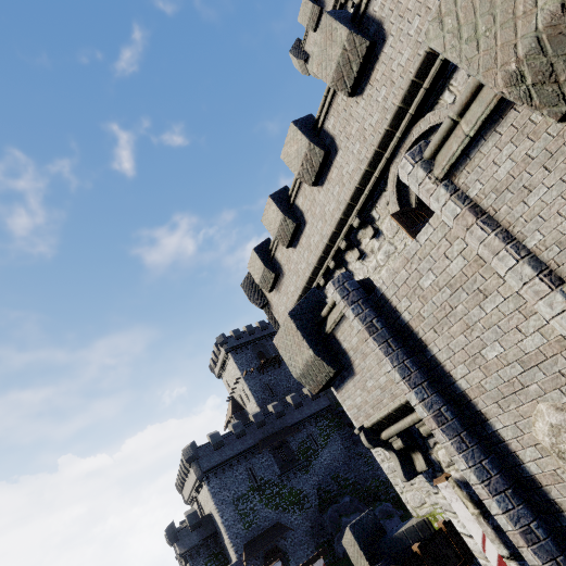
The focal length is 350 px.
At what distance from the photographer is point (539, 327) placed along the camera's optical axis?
190 inches

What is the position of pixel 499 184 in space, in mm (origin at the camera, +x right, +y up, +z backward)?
(2683, 1206, -4495)

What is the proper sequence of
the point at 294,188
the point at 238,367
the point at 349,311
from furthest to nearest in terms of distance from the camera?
1. the point at 238,367
2. the point at 294,188
3. the point at 349,311

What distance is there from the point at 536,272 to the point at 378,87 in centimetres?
742

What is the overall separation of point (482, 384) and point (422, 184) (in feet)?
11.0

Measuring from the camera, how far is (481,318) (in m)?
5.46

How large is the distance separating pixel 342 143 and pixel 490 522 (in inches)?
400

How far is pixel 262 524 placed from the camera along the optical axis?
121 feet

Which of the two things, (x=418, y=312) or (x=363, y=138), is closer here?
(x=418, y=312)

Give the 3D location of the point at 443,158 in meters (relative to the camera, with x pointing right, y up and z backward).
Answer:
(2.18, 1.67, -4.92)

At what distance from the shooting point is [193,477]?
40538 mm

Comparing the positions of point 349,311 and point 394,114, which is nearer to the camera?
point 349,311

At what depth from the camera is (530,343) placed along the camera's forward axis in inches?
195

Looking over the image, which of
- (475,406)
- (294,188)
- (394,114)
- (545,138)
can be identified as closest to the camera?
(545,138)

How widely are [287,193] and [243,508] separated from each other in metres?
37.2

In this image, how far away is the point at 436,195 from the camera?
5090mm

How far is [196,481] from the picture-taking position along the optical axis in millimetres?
40298

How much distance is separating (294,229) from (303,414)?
38169 millimetres

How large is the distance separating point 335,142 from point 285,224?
3.66 m

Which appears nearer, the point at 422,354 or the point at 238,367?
the point at 422,354

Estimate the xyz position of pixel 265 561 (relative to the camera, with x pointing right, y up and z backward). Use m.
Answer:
(-1.85, -29.96, -35.22)

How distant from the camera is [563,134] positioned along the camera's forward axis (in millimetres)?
3919

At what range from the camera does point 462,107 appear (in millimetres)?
4661
